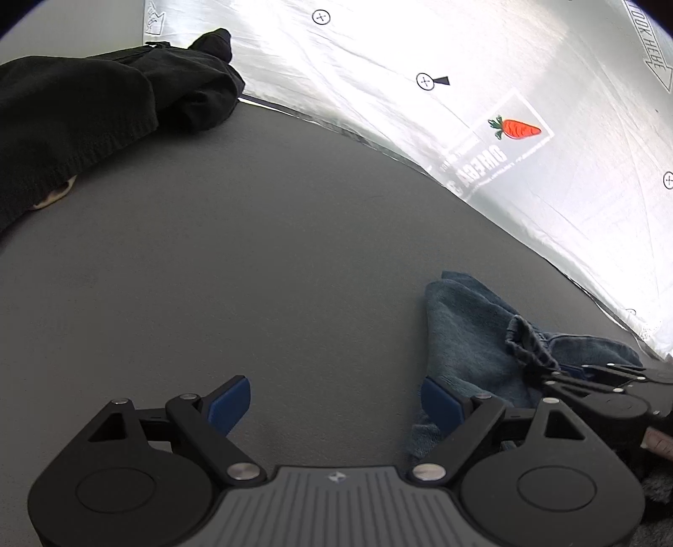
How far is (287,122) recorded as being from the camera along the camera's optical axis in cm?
43.1

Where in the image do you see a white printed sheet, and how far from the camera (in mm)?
[526,105], 293 mm

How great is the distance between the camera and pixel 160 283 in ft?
0.662

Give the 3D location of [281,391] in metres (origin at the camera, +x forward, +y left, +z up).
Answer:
(0.190, 0.035, -0.053)

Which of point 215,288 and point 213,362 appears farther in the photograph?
point 215,288

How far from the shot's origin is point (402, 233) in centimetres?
33.7

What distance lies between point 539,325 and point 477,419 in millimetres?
335

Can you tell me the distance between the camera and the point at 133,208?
23.1 centimetres

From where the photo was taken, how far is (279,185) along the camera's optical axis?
1.037 ft

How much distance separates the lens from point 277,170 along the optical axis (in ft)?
1.095

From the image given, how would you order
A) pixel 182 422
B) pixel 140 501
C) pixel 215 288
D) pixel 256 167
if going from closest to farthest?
pixel 140 501 → pixel 182 422 → pixel 215 288 → pixel 256 167

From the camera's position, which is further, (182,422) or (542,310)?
(542,310)

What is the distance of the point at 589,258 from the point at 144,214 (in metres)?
0.633

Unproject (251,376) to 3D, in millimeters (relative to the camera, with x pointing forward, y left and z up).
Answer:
(189, 53, -44)

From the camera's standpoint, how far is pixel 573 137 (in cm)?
28.5

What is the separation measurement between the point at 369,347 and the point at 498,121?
35.4 cm

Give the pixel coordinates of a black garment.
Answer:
(84,97)

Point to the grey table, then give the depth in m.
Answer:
[253, 253], 0.248 m

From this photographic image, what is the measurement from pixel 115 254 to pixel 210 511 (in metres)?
0.228

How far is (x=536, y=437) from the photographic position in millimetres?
66
